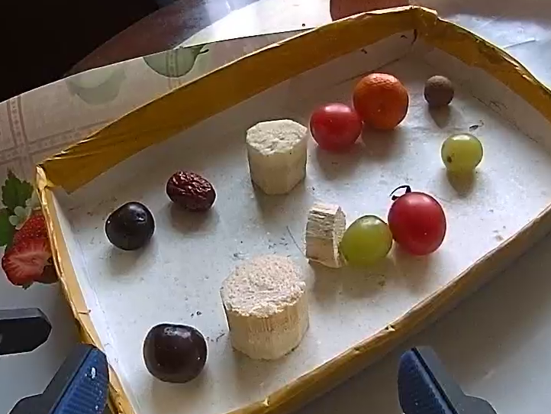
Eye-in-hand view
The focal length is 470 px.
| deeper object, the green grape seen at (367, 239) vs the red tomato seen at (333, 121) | the red tomato |
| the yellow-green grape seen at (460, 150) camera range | 25.1 cm |
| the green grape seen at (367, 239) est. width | 2.5 cm |
